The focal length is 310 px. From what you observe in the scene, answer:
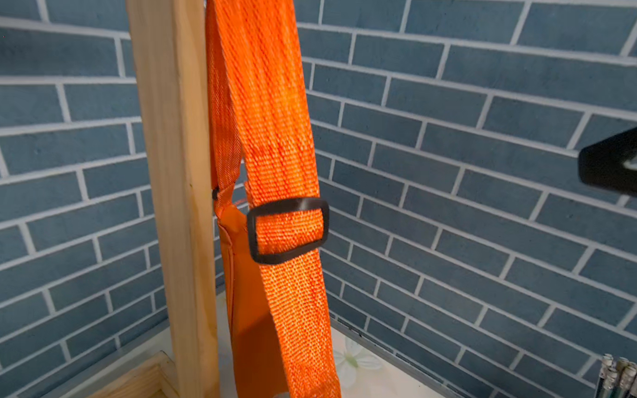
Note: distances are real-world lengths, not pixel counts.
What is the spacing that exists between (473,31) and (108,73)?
0.411 m

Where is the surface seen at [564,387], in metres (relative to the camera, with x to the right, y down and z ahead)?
(0.337, 0.242, 0.422)

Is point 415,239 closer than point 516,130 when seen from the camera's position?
No

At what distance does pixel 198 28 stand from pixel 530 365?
0.547 meters

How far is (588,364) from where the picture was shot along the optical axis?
402 millimetres

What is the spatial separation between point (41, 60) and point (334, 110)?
355mm

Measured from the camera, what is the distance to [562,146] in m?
0.371

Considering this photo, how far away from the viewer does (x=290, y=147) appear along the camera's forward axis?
0.355ft

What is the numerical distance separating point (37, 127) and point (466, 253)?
1.740ft

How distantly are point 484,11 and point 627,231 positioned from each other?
0.273 metres

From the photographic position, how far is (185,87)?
0.159m

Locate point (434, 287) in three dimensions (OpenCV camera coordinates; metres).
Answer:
(0.181, 0.133, 0.491)

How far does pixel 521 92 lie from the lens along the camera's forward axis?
0.379 m

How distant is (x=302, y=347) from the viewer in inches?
5.07

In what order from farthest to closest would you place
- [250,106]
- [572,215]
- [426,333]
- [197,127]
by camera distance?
[426,333], [572,215], [197,127], [250,106]

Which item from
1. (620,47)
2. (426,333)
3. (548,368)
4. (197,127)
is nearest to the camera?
(197,127)

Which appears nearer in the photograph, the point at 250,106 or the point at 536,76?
the point at 250,106

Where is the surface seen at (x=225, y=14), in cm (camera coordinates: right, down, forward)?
(-2.8, -5.1, 9.8)

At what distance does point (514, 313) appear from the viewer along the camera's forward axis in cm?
43.7

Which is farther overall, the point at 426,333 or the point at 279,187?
the point at 426,333

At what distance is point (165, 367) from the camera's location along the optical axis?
1.176ft

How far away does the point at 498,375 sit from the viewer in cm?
46.8

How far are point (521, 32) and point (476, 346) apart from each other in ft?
1.298
